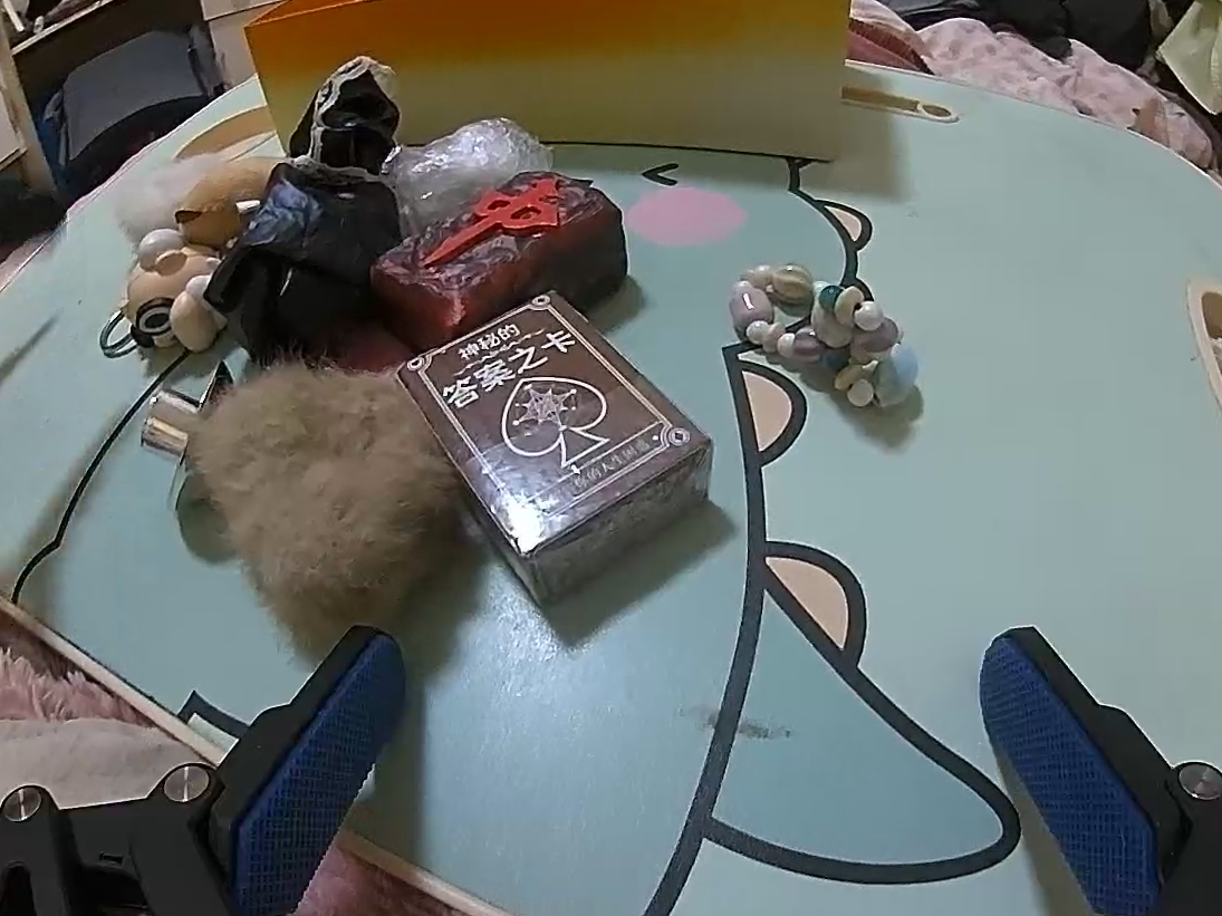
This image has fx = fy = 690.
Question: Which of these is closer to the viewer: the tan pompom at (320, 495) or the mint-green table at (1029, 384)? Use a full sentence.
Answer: Between the tan pompom at (320, 495) and the mint-green table at (1029, 384), the one closer to the camera is the tan pompom.

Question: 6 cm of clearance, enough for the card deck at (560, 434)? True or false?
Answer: True.

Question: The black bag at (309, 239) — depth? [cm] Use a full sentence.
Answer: The picture puts the black bag at (309, 239) at a depth of 14.1 cm.

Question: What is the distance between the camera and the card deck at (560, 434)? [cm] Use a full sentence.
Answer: From the viewpoint of this photo, the card deck at (560, 434) is 12.0 cm away.

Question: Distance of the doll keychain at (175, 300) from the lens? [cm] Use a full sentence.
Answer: From the look of it, the doll keychain at (175, 300) is 15.3 cm from the camera.

